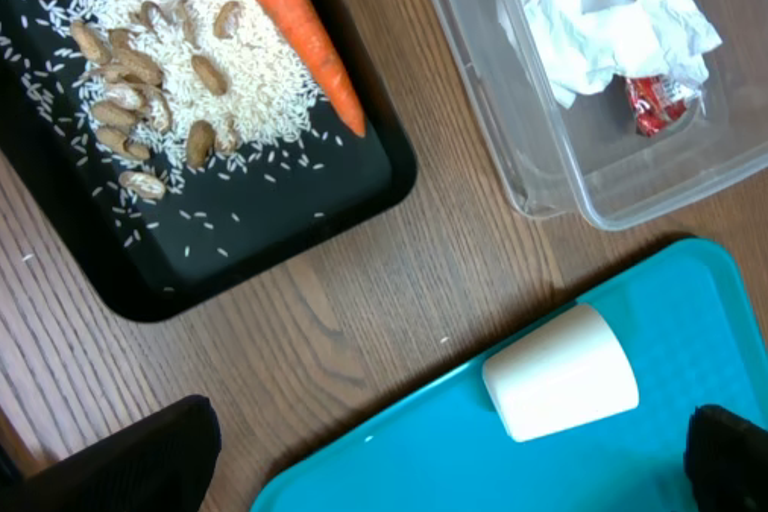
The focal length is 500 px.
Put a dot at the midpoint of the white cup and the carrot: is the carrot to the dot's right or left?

Left

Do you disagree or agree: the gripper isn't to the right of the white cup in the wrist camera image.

Agree

